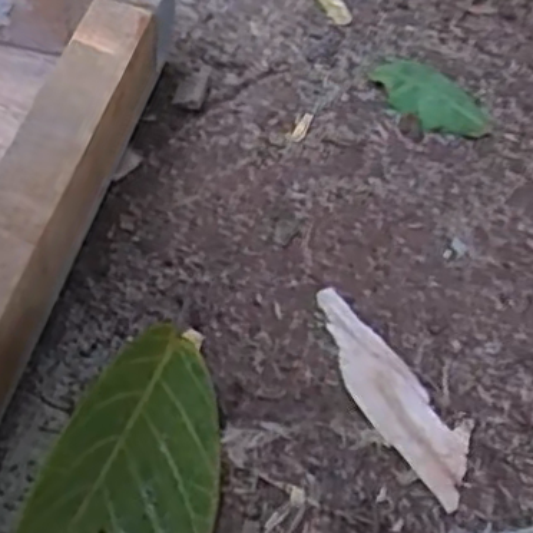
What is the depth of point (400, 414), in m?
0.454
